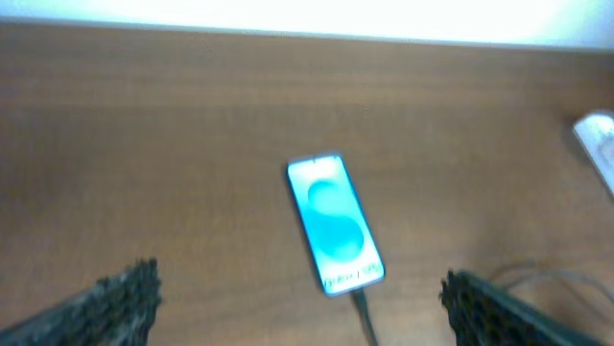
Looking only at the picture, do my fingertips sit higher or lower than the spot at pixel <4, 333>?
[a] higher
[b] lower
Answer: a
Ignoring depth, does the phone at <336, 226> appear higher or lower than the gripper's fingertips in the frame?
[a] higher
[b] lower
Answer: a
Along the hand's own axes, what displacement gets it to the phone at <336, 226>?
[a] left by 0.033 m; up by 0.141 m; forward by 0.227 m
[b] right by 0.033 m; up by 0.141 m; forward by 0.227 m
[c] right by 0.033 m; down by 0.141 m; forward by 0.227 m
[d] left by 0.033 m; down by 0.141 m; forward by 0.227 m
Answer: c
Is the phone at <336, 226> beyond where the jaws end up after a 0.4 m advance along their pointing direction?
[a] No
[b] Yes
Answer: a
